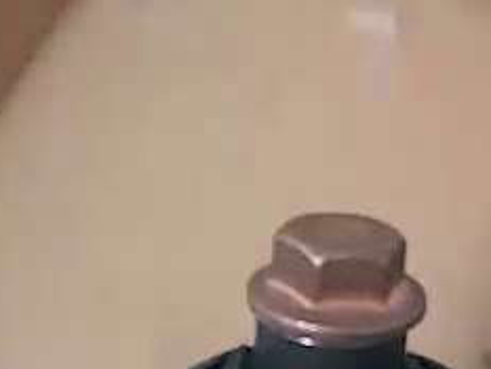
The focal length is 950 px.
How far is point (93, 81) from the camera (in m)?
0.220
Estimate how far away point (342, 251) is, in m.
0.106
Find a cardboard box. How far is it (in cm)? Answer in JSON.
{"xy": [15, 222], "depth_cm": 21.0}
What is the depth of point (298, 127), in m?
0.210
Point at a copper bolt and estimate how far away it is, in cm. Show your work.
Location: (336, 287)
Opposite edges: (251, 280), (411, 280)
Span in pixels = 411 - 251 = 160 px
Real span ≈ 1.9 cm
Depth = focal length * real span / span in pixels = 950 * 1.9 / 160 = 11.3 cm
